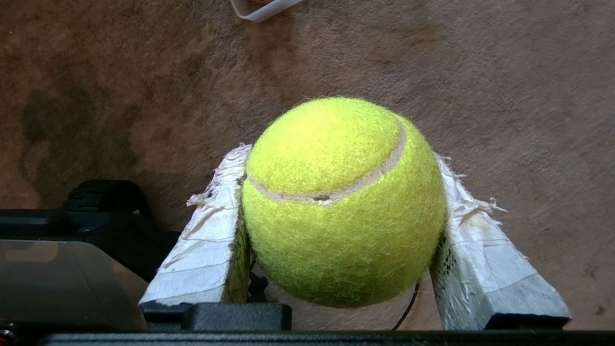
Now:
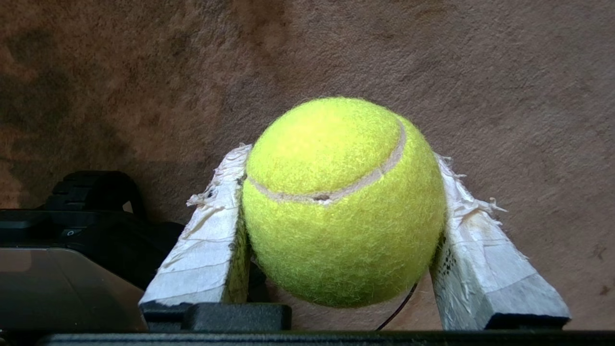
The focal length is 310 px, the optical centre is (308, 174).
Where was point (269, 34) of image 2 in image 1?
[277, 58]
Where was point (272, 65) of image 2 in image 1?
[278, 86]
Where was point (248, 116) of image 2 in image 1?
[255, 132]
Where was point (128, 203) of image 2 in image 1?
[137, 210]
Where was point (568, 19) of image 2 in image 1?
[547, 51]
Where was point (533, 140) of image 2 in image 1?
[521, 159]
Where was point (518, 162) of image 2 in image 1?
[509, 180]
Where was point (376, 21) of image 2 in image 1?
[374, 49]
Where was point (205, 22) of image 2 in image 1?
[219, 46]
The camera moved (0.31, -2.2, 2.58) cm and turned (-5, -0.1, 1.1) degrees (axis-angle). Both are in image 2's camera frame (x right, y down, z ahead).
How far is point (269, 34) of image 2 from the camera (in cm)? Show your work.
Same point in image 1: (277, 58)
Lens distortion: small
Corrected for the turn = (277, 58) rotated by (5, 0.1, -1.1) degrees = (274, 27)
Disparity in y = 27 - 34 = -7 px, too small to triangulate
Depth ≈ 44.0 cm
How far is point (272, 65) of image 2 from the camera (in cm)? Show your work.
Same point in image 1: (278, 86)
Lens distortion: small
Corrected for the turn = (278, 86) rotated by (5, 0.1, -1.1) degrees = (276, 57)
Disparity in y = 57 - 65 = -8 px, too small to triangulate
Depth ≈ 45.2 cm
